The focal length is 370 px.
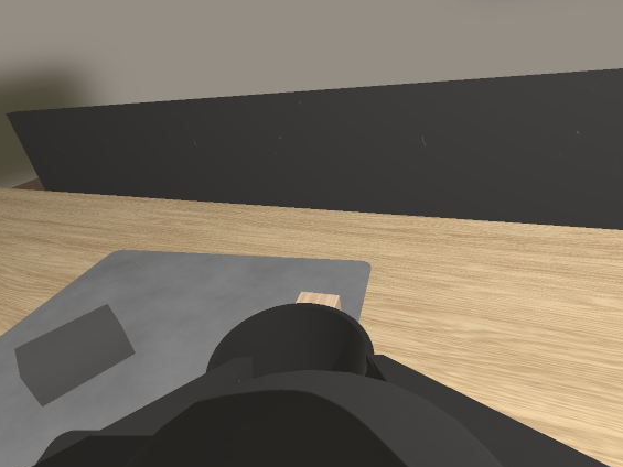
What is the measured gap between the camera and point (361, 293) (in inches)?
12.95

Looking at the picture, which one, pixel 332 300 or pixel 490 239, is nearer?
pixel 332 300

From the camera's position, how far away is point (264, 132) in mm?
587

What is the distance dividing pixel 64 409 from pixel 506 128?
51.9 cm

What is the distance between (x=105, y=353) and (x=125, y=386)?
0.103 feet

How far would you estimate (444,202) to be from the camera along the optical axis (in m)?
0.527

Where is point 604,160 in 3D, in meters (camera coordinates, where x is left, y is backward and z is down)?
(-0.339, -0.427, -0.085)

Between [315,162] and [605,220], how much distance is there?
389mm

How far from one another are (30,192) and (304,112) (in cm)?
58.3

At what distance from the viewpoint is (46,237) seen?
0.526 metres

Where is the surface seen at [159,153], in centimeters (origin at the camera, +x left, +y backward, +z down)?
(28.6, -69.8, -15.1)

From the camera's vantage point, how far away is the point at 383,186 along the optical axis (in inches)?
21.74

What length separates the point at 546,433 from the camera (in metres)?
0.204

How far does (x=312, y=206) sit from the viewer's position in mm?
620

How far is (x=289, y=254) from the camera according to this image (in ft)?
1.318

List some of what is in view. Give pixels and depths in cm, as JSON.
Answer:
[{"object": "block", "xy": [72, 354], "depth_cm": 26.6}]

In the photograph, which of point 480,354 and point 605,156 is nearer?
point 480,354

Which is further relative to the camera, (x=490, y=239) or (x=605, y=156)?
(x=605, y=156)
